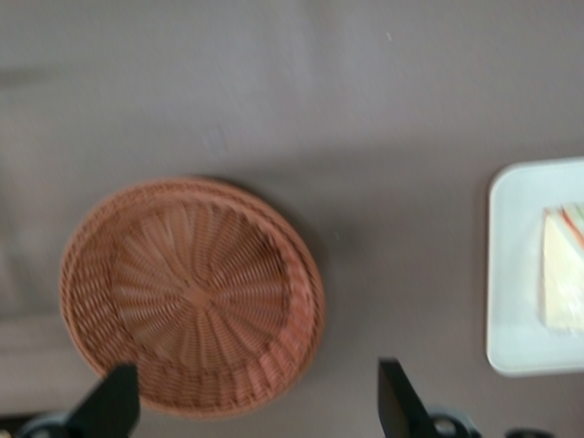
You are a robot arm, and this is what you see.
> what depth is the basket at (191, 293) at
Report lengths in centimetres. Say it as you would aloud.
forty-nine centimetres
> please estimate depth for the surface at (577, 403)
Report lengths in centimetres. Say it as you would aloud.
fifty-three centimetres
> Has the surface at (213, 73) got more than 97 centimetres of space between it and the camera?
no
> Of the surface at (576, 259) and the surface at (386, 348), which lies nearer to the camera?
the surface at (576, 259)
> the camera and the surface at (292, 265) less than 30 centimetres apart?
no
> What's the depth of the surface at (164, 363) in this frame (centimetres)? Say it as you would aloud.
fifty-two centimetres
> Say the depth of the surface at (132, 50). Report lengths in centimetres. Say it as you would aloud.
forty-four centimetres
